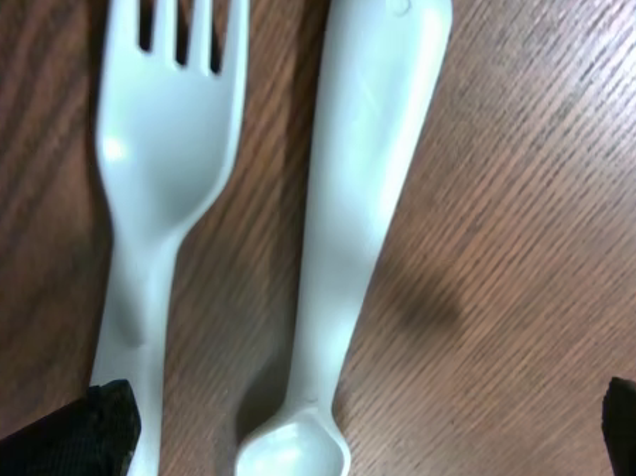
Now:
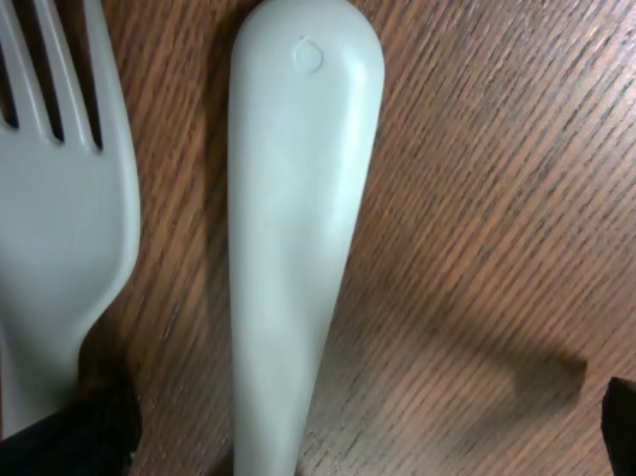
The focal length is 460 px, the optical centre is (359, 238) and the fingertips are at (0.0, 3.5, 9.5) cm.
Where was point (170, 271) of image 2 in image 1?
[250, 187]
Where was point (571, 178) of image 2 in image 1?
[584, 120]
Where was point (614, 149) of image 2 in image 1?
[619, 96]
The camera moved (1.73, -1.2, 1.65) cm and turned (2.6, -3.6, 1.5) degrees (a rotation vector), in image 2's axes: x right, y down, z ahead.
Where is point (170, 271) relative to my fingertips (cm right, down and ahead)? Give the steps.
In image 1: (250, 187)
Lens distortion: small
With the camera's turn undone = (250, 187) rotated by (-2.6, 3.6, -1.5) degrees = (279, 211)
Parallax in x = 279 − 170 = 109 px
Pixels from centre = 279 − 359 = -80 px
Depth = (focal length × move right − pixels from centre × move ahead) ÷ parallax = (460 × 1.73 − (-80) × 1.65) ÷ 109 = (795.8 − (-132)) ÷ 109 = 927.8 ÷ 109 = 8.5 cm
Right of the camera = (x − centre x) × depth ÷ focal length = (170 − 359) × 8.5 ÷ 460 = -3.5 cm
Down from the camera = (y − centre y) × depth ÷ focal length = (271 − 238) × 8.5 ÷ 460 = 0.6 cm
From the fingertips = (right, down, depth) − fingertips = (-3.5, 0.6, 8.5) − (0.0, 3.5, 9.5) = (-3.5, -2.9, -1.0) cm
Would closing now pinch that exact spot? no
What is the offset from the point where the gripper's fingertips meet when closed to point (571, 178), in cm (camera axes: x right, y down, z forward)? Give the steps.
In image 1: (584, 120)
Lens distortion: small
With the camera's turn undone = (584, 120) rotated by (-2.6, 3.6, -1.5) degrees = (615, 132)
Parallax in y = 132 − 178 = -46 px
Pixels from centre = 132 − 238 = -106 px
Depth = (focal length × move down − pixels from centre × move ahead) ÷ parallax = (460 × (-1.2) − (-106) × 1.65) ÷ (-46) = (-552 − (-174.9)) ÷ (-46) = -377.1 ÷ (-46) = 8.2 cm
Right of the camera = (x − centre x) × depth ÷ focal length = (571 − 359) × 8.2 ÷ 460 = 3.8 cm
Down from the camera = (y − centre y) × depth ÷ focal length = (178 − 238) × 8.2 ÷ 460 = -1.1 cm
From the fingertips = (right, down, depth) − fingertips = (3.8, -1.1, 8.2) − (0.0, 3.5, 9.5) = (3.8, -4.6, -1.3) cm
Would closing now pinch that exact spot? no
